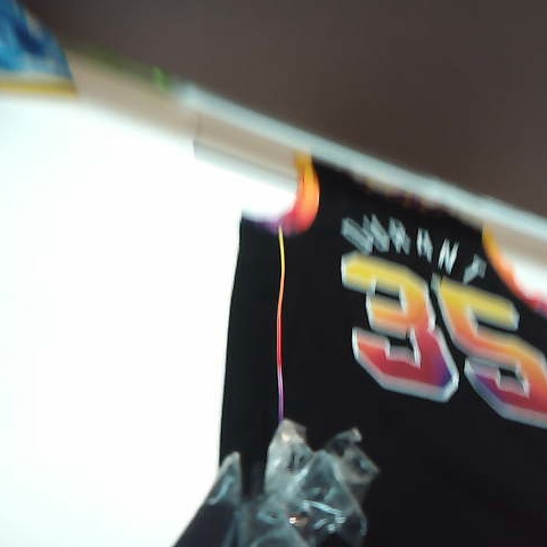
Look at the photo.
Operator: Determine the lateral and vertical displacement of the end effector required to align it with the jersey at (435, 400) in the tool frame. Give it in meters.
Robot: 0.119 m to the right and 0.213 m down
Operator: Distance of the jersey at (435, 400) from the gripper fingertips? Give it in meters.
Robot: About 0.352 m
